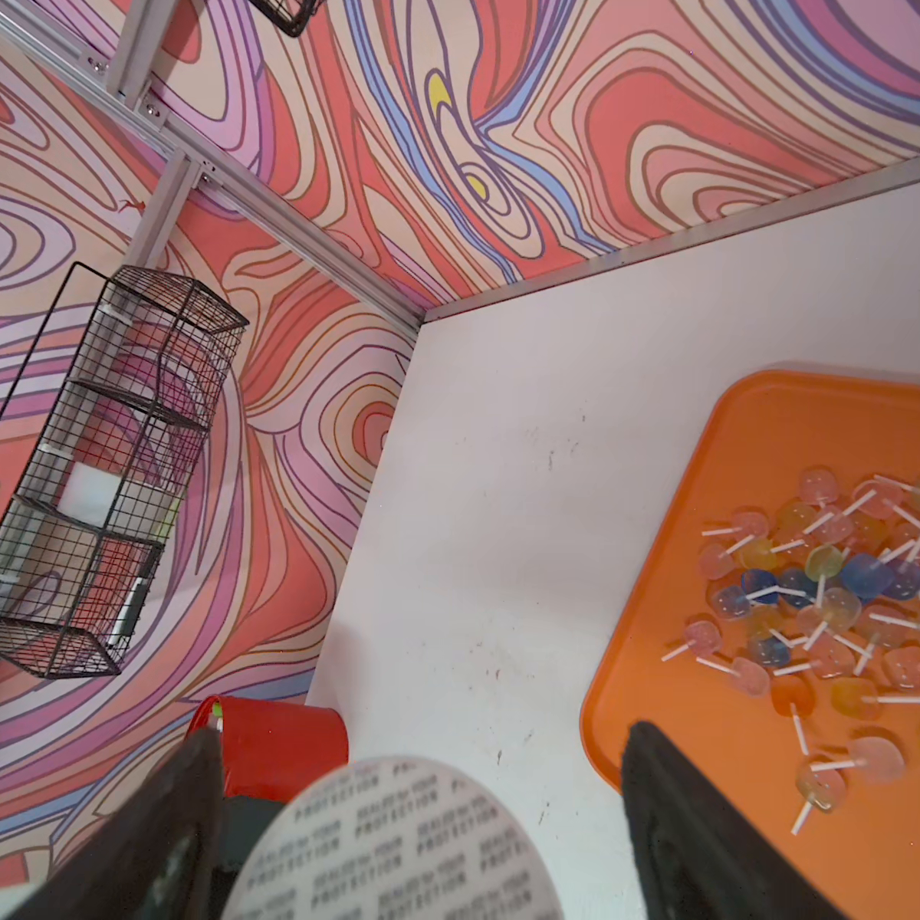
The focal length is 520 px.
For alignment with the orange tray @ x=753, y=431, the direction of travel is right.
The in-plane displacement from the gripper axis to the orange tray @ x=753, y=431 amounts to 243 mm right and 68 mm down.
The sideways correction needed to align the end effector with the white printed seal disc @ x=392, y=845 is 6 mm left.
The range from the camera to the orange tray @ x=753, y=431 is 388 mm.
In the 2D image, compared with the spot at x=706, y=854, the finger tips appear higher.
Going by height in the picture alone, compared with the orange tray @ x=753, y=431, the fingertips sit lower.
